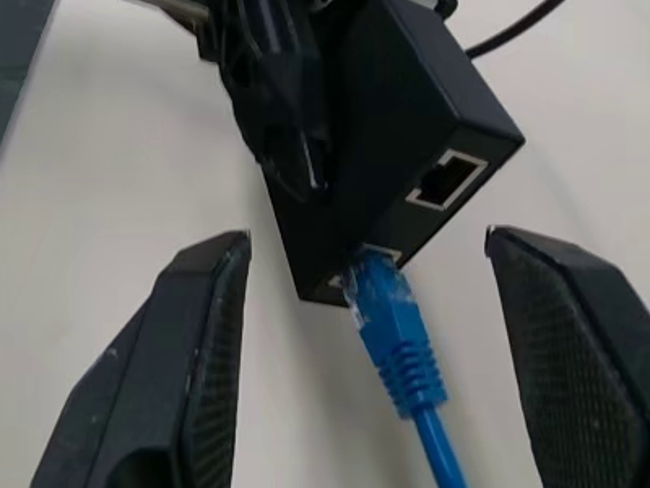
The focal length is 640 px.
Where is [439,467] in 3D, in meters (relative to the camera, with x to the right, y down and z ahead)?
(0.023, 0.044, 0.132)

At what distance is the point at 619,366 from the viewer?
67 mm

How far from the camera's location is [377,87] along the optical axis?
13.0 centimetres

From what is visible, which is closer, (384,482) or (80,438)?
(80,438)

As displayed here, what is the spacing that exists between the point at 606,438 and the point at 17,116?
11.87 inches

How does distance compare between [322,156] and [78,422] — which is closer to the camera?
[78,422]

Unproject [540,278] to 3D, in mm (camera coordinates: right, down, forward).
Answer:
(28, 4, 86)

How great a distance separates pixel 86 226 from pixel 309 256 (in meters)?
0.153

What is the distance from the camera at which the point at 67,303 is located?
0.241m

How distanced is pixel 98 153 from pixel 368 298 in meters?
0.198

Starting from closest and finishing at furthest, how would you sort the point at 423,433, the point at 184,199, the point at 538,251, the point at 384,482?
the point at 538,251
the point at 423,433
the point at 384,482
the point at 184,199

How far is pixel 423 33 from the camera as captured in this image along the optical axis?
12.8 centimetres

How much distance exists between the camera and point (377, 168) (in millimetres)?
128

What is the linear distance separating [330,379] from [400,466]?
3.6cm

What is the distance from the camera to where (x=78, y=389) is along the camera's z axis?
0.220 ft

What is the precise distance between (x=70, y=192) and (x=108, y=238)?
0.104 ft

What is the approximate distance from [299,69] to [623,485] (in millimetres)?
99

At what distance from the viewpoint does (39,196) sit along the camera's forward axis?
0.271 metres

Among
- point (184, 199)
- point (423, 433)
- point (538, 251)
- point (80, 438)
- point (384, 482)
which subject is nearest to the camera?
point (80, 438)

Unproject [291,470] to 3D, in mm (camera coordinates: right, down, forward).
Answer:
(-11, 72, 211)

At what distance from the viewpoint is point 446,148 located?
114 mm

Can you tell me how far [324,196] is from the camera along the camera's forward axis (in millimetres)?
139

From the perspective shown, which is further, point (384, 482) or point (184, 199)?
point (184, 199)
